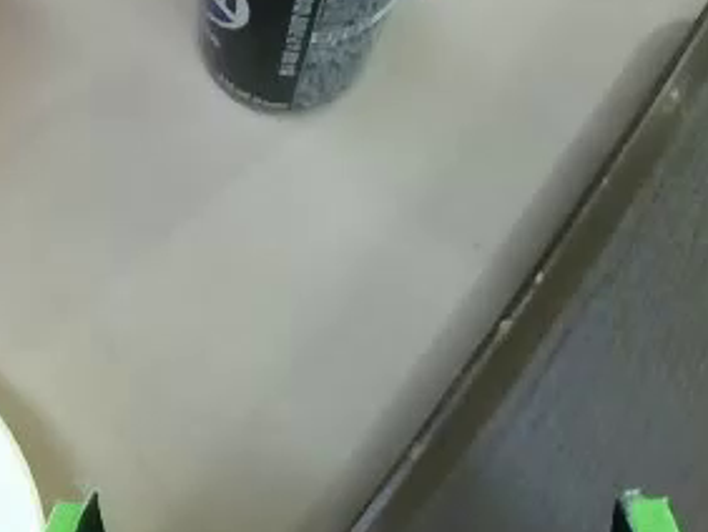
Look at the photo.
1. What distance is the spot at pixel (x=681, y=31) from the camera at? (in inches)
Depth: 11.3 inches.
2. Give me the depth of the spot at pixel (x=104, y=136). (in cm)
Depth: 25.6 centimetres.
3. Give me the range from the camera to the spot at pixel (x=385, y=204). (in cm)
26.3 centimetres, roughly.
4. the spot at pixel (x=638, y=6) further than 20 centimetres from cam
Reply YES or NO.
YES
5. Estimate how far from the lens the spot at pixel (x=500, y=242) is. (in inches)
About 10.5 inches.
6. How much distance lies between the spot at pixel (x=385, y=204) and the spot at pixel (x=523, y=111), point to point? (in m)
I'd say 0.053 metres.
